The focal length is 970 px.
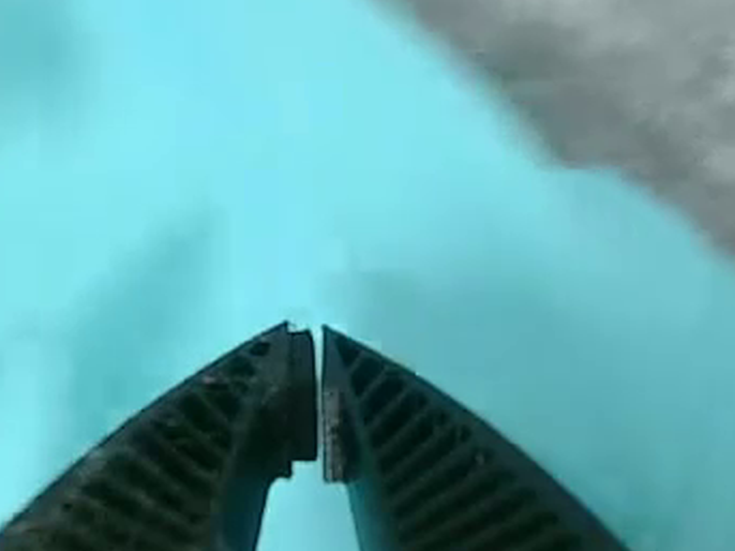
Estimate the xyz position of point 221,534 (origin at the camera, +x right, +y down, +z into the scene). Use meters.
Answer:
(-0.015, 0.026, 0.099)

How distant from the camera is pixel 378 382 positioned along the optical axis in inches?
4.78

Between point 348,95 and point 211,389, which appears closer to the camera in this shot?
point 211,389

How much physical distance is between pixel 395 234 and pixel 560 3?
44 mm

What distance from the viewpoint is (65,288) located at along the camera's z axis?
6.05 inches

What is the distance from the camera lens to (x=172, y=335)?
15.6 centimetres

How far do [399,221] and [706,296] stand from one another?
0.051 m

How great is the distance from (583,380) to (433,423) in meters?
0.051

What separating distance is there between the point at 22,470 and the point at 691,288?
0.111m

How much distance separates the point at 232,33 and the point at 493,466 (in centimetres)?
7.7

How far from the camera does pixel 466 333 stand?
6.10 inches

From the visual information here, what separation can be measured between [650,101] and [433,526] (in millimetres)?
85

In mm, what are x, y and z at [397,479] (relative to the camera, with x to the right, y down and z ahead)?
(3, 22, 105)

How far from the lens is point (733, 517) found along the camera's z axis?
0.167m

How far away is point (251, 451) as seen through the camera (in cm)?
11.2

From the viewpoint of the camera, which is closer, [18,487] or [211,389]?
[211,389]

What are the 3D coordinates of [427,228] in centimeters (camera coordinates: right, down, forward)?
(0.9, -0.7, 15.0)

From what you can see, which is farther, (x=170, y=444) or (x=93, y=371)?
(x=93, y=371)

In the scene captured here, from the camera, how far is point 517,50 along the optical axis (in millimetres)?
151

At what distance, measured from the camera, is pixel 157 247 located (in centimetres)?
15.2

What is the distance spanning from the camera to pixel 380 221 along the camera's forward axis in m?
0.150
